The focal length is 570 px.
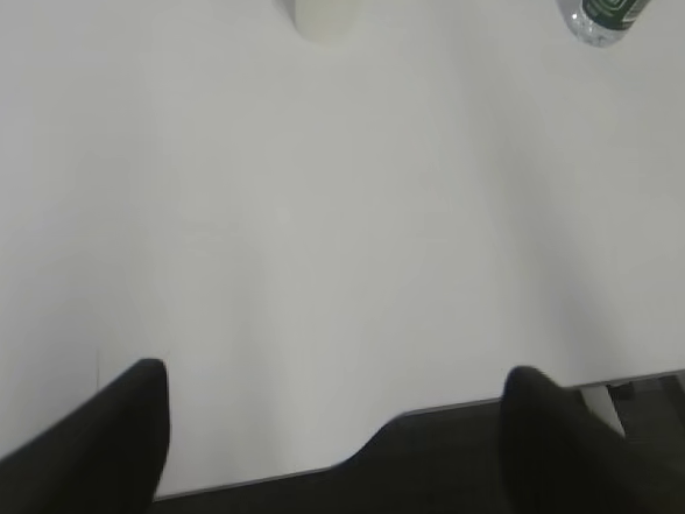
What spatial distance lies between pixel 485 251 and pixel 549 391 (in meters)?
0.343

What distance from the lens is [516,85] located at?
541mm

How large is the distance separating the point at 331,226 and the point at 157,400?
1.052ft

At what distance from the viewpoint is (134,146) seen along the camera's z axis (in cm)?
43.0

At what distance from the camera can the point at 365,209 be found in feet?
1.443

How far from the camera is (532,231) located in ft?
1.503

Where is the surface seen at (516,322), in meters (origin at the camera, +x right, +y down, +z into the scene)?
(0.124, 0.046, 0.415)

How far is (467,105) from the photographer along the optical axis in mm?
517

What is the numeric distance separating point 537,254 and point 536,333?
0.221 ft

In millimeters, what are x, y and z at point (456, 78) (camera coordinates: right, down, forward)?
(106, -166, 531)

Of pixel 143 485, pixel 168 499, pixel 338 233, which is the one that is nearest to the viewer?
pixel 143 485

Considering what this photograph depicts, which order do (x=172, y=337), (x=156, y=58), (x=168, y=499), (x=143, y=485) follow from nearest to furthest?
1. (x=143, y=485)
2. (x=168, y=499)
3. (x=172, y=337)
4. (x=156, y=58)

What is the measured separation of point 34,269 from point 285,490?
0.211 metres

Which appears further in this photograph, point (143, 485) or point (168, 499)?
point (168, 499)

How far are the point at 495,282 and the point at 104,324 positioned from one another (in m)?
0.272

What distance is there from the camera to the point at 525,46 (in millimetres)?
573

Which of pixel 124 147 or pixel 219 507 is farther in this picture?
pixel 124 147

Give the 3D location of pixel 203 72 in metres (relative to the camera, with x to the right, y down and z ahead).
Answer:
(-0.118, -0.156, 0.479)

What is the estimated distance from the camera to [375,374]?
1.235 feet

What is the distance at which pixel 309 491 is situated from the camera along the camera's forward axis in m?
0.338

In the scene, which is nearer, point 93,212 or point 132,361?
point 132,361

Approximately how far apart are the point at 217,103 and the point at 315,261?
164 mm

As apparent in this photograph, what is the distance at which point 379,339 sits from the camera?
1.277 feet
